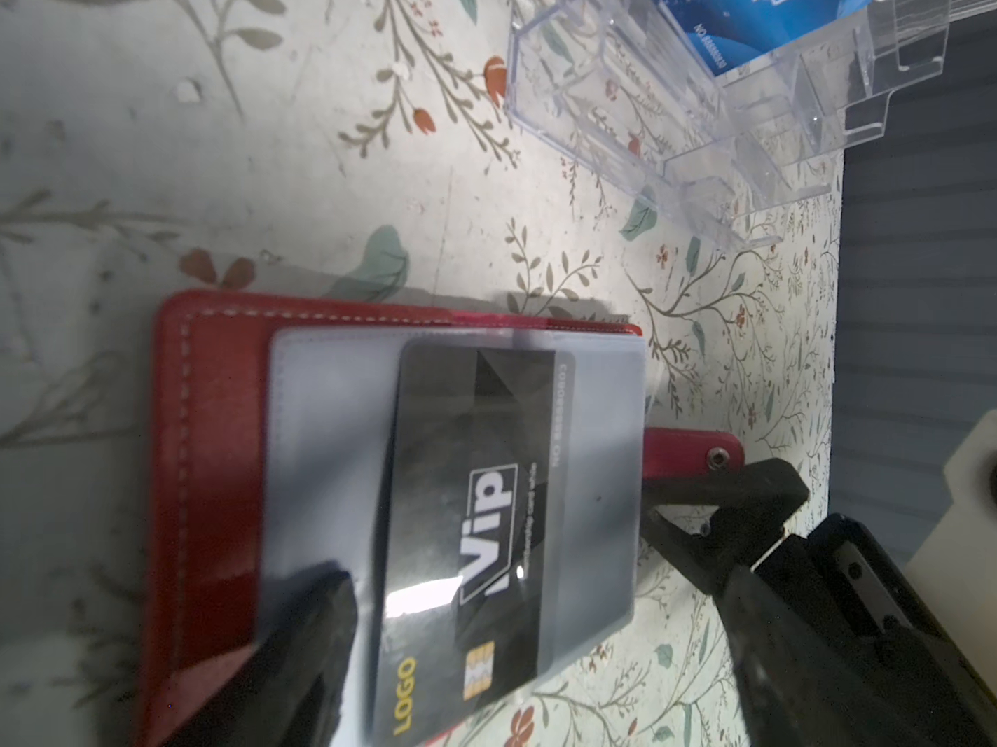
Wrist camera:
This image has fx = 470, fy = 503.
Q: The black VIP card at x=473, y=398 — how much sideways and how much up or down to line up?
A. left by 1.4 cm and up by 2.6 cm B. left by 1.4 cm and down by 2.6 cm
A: A.
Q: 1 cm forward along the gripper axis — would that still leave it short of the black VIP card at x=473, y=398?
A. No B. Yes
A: B.
